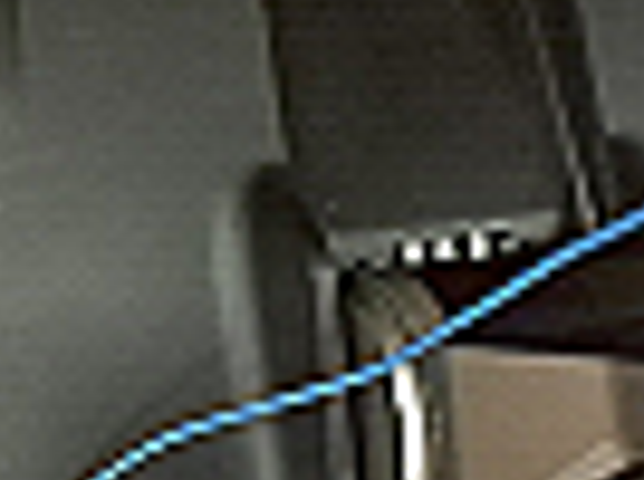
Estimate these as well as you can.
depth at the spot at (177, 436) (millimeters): 364
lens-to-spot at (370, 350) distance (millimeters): 360
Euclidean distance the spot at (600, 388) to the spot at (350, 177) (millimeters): 223
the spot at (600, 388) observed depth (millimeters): 268
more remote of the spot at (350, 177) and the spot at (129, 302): spot at (350, 177)
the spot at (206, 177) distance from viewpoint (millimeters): 413
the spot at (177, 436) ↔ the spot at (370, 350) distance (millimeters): 87
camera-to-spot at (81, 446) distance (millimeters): 379
